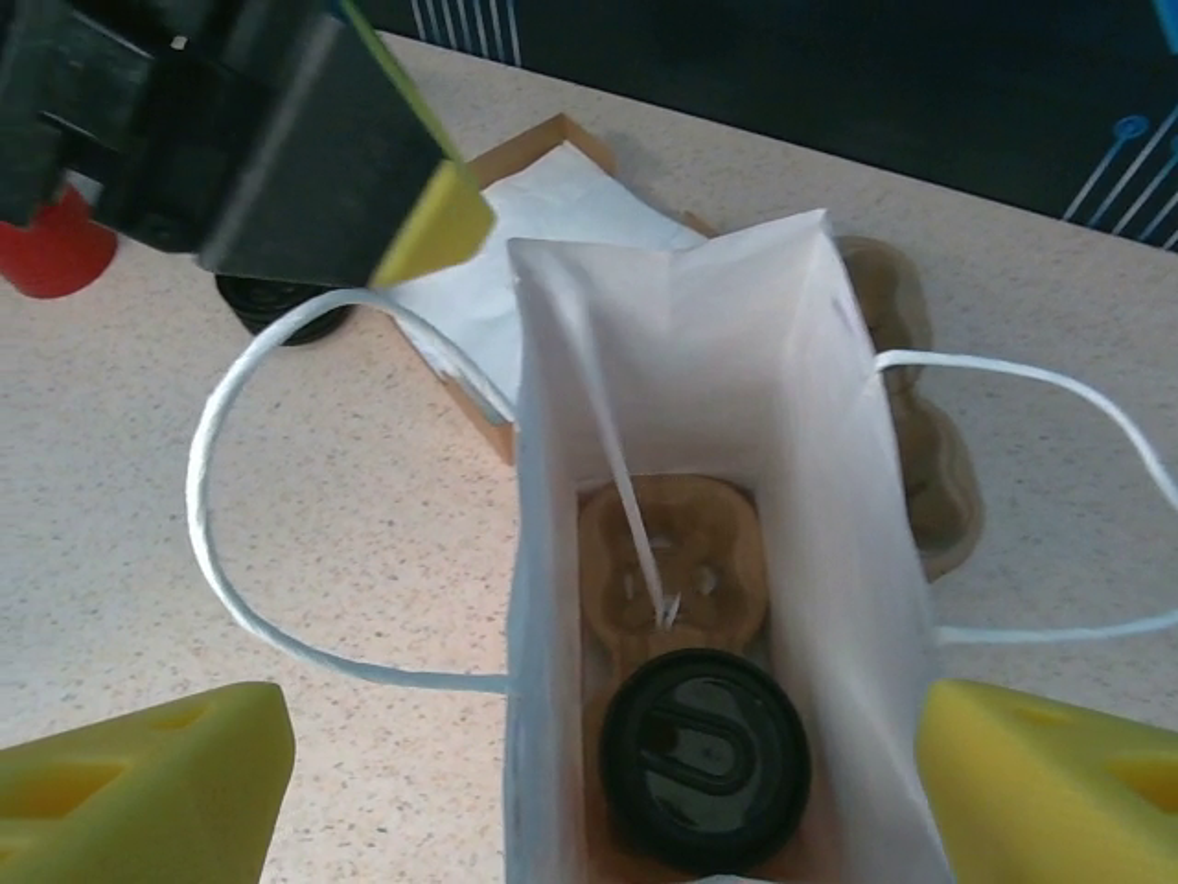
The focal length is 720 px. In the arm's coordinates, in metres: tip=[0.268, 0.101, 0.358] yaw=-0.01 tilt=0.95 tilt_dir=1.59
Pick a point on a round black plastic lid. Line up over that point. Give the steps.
Round black plastic lid: pixel (705, 754)
Spot straight below the gripper: (623, 796)
Offset right in the picture ≈ 0.035 m
Offset up in the picture ≈ 0.016 m
Picture right, in the arm's axes = (cos(yaw), sin(yaw)) = (cos(-0.01), sin(-0.01)) = (1.000, -0.010)
Picture up, in the arm's axes = (-sin(yaw), cos(yaw)) = (0.010, 1.000)
Move = offset right × picture right + offset up × picture up = 0.035 × (1.000, -0.010) + 0.016 × (0.010, 1.000) = (0.035, 0.016) m
Goal = tip + move = (0.268, 0.101) + (0.035, 0.016) = (0.303, 0.117) m
Length of the move = √(0.035² + 0.016²) = 0.038 m
Lined up already (within 0.02 m)? 0.038 ≥ 0.02, so no
